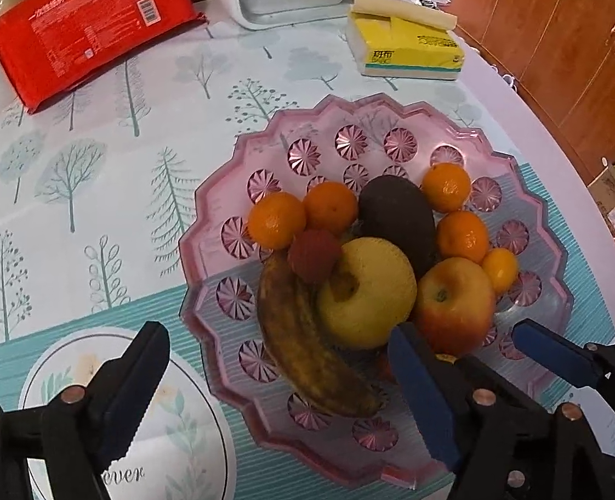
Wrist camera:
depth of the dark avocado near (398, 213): 23.0 centimeters
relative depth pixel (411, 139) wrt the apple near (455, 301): 7.2 centimeters
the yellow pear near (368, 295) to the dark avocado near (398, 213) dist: 7.0 centimeters
